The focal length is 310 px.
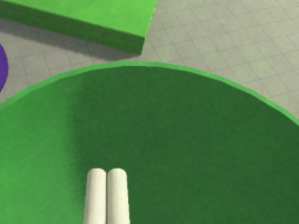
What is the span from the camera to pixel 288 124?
15.8 cm

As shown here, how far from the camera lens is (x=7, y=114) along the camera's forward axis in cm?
13.5

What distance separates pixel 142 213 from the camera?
7.31 inches

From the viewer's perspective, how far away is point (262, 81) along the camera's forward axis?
25.9cm

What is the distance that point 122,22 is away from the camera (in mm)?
235

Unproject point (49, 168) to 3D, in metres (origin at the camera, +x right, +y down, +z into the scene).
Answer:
(-0.055, 0.032, 0.168)

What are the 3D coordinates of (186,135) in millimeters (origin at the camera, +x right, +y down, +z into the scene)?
(21, 14, 186)

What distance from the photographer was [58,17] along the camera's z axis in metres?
0.230

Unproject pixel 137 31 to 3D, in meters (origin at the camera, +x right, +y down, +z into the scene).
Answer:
(-0.009, -0.060, 0.233)

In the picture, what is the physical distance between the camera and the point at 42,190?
0.166m

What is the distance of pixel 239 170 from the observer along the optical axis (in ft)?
0.600

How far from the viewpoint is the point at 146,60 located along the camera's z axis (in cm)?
24.9
